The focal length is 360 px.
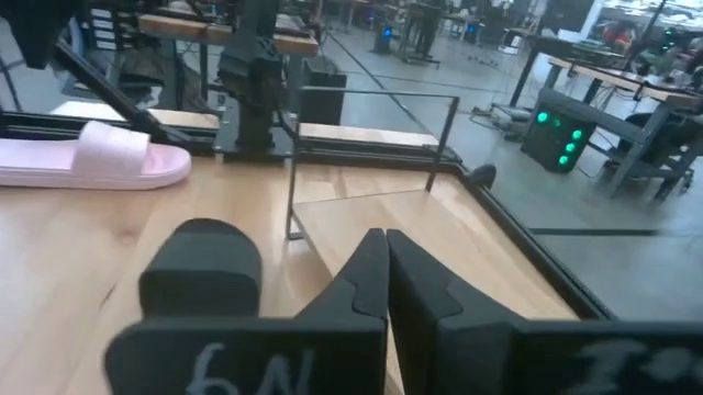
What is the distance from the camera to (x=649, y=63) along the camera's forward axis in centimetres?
283.3

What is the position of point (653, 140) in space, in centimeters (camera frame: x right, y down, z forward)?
(231.4, -41.7, 269.9)

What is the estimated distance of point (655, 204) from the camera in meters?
2.760

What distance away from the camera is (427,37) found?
4.566 m

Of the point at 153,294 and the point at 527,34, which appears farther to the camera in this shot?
the point at 527,34

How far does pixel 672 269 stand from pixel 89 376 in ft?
8.860

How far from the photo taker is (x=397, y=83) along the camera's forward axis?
13.098 feet

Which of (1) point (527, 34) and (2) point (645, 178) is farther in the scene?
(1) point (527, 34)

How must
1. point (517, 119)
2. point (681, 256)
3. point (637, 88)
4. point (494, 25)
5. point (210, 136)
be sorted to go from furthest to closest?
point (494, 25), point (517, 119), point (637, 88), point (681, 256), point (210, 136)

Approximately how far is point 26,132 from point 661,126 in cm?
355.0

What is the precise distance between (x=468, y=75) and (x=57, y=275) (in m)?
4.823

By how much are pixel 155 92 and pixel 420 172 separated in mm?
1720

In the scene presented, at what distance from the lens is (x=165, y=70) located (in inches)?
71.30

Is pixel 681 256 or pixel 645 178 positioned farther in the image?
pixel 645 178

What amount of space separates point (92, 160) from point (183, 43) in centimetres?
162.1

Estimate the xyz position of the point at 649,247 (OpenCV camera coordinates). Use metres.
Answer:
(1.851, 0.322, 2.182)

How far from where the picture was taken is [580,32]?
10.427ft

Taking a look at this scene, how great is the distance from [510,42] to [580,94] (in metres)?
1.253

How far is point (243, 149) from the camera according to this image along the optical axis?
567 mm

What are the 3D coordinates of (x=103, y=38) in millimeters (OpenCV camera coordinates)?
(-1153, -732, 1648)

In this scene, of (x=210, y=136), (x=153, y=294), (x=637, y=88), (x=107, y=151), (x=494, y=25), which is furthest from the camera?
(x=494, y=25)

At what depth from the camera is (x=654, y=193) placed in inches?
116.43

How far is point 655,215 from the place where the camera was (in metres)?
2.585
